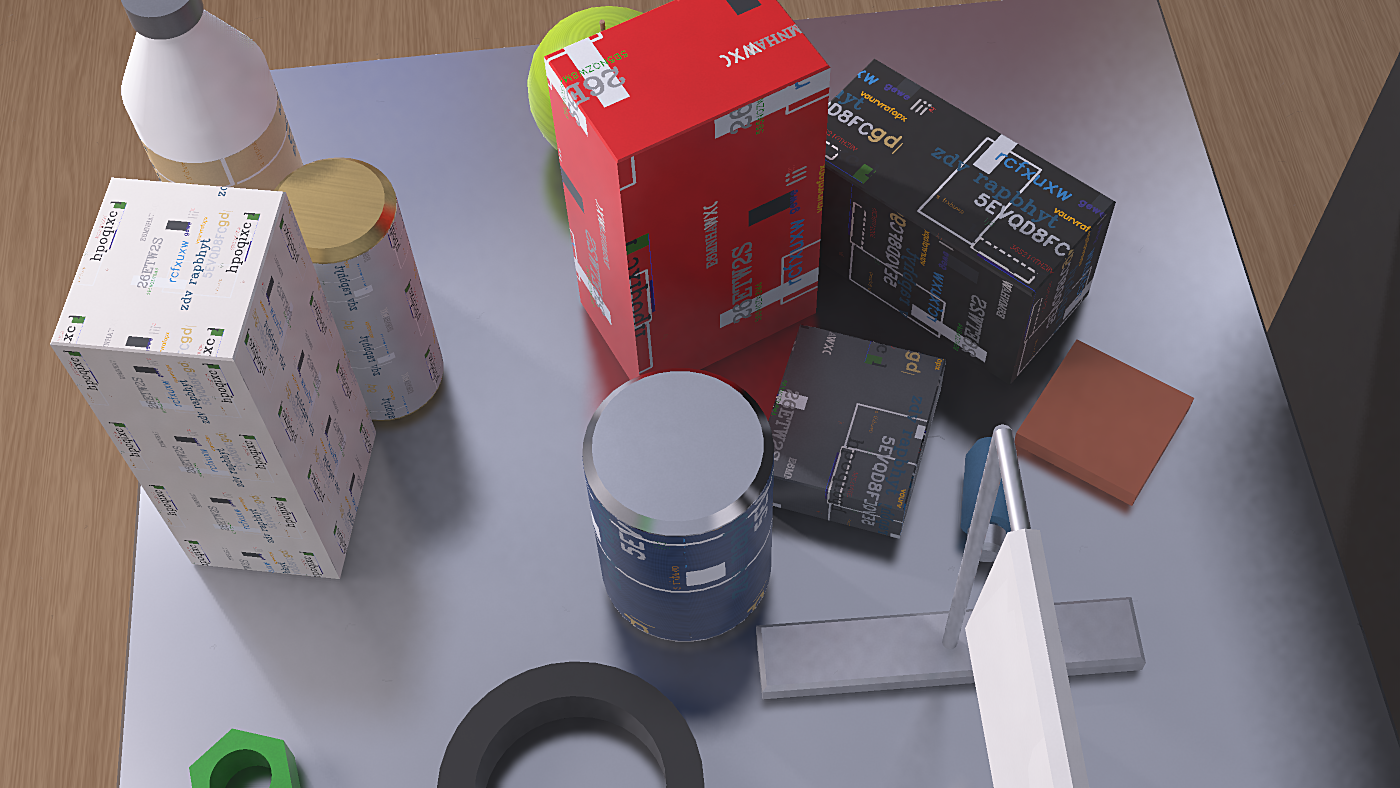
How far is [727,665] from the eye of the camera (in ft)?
2.405

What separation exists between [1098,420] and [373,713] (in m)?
0.344

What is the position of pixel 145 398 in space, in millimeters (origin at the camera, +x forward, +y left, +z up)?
(634, 203, -2)

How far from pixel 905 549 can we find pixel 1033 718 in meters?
0.233

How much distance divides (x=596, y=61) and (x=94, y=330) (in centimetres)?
21.5

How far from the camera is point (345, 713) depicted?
0.726m

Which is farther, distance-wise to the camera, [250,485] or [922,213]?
[922,213]

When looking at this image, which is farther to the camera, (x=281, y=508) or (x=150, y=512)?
(x=150, y=512)

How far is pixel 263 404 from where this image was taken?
637 millimetres

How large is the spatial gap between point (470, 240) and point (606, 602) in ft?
0.681

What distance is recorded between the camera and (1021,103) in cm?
88.6

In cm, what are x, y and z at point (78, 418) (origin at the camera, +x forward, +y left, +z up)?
(168.3, 60.5, -2.4)

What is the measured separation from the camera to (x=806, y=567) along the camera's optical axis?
75.6 centimetres

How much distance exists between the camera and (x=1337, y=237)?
1129 mm

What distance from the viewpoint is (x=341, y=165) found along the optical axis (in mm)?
706

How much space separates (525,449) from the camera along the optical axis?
2.590 ft

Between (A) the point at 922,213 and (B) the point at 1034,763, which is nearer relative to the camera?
(B) the point at 1034,763
